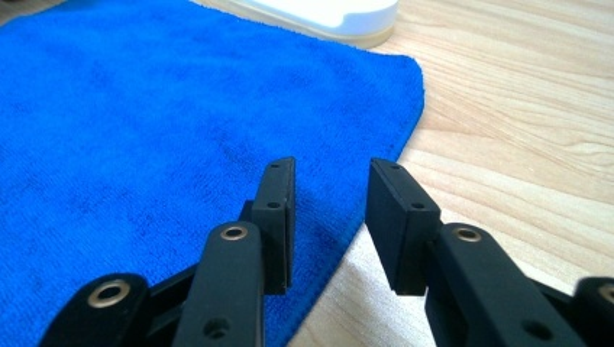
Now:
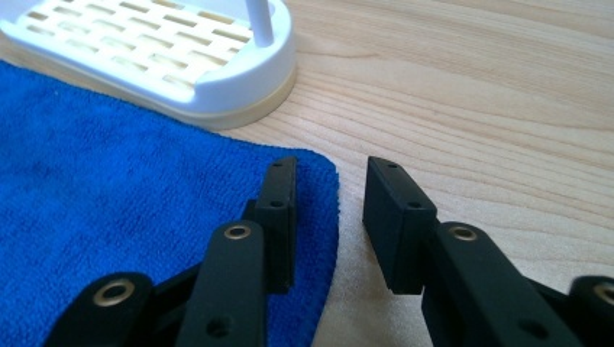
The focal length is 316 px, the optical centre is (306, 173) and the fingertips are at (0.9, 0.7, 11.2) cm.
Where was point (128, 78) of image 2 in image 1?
[292, 12]
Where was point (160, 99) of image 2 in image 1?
[314, 25]
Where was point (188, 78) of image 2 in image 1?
[334, 15]
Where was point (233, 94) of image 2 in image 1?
[363, 24]
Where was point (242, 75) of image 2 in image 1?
[372, 12]
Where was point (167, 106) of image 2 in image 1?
[317, 30]
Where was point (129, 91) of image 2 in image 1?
[290, 22]
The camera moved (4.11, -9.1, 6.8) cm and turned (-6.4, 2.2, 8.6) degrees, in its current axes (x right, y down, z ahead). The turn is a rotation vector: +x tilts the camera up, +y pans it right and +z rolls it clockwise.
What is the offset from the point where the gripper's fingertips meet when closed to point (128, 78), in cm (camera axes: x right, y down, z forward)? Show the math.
In image 1: (292, 12)
Lens distortion: small
Without the rotation = (292, 12) rotated by (6.4, -2.2, -8.6) degrees = (250, -31)
Shift in x = 250 - 128 = 122 px
Pixels from centre = 250 - 306 = -56 px
Depth = (focal length * move right - pixels from centre * move ahead) / shift = (316 * 4.11 - (-56) * 6.8) / 122 = (1298.76 - (-380.8)) / 122 = 1679.56 / 122 = 13.8 cm
Right of the camera = (x - centre x) * depth / focal length = (128 - 306) * 13.8 / 316 = -7.8 cm
Down from the camera = (y - centre y) * depth / focal length = (78 - 173) * 13.8 / 316 = -4.1 cm
Offset = (right, down, depth) - fingertips = (-7.8, -4.1, 13.8) - (0.9, 0.7, 11.2) = (-8.7, -4.8, 2.6) cm
Is that point where the fingertips would close? no
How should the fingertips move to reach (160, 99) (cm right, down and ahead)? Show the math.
In image 1: (314, 25)
Lens distortion: small
Without the rotation = (314, 25) rotated by (6.4, -2.2, -8.6) degrees = (276, -19)
Shift in y = -19 - 99 = -118 px
Pixels from centre = -19 - 173 = -192 px
Depth = (focal length * move down - pixels from centre * move ahead) / shift = (316 * (-9.1) - (-192) * 6.8) / (-118) = (-2875.6 - (-1305.6)) / (-118) = -1570 / (-118) = 13.3 cm
Right of the camera = (x - centre x) * depth / focal length = (160 - 306) * 13.3 / 316 = -6.1 cm
Down from the camera = (y - centre y) * depth / focal length = (99 - 173) * 13.3 / 316 = -3.1 cm
Offset = (right, down, depth) - fingertips = (-6.1, -3.1, 13.3) - (0.9, 0.7, 11.2) = (-7.0, -3.8, 2.1) cm
Is that point where the fingertips would close? no
